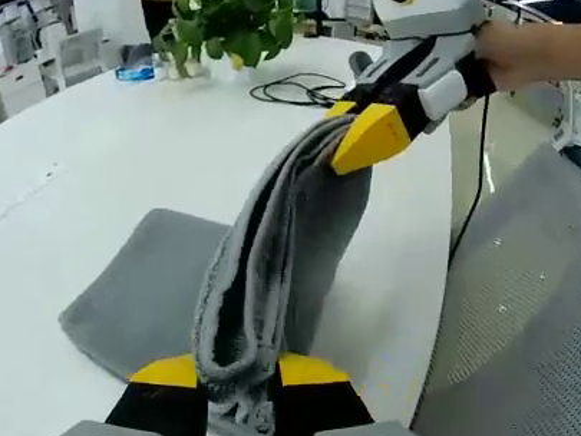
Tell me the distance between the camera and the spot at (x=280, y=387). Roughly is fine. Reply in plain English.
The depth is 8 centimetres.
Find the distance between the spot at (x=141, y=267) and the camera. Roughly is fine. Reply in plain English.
Roughly 28 centimetres from the viewpoint.
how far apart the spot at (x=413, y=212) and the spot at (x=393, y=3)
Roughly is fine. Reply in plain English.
My estimate is 27 centimetres.
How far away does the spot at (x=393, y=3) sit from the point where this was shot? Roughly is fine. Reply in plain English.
Estimated at 17 centimetres.
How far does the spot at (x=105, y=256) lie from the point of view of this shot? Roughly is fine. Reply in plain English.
The camera is 29 centimetres from the spot at (x=105, y=256).
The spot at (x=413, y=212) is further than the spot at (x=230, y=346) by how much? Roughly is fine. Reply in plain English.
Something like 28 centimetres.
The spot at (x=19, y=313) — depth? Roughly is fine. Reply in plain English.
I'd estimate 21 centimetres.
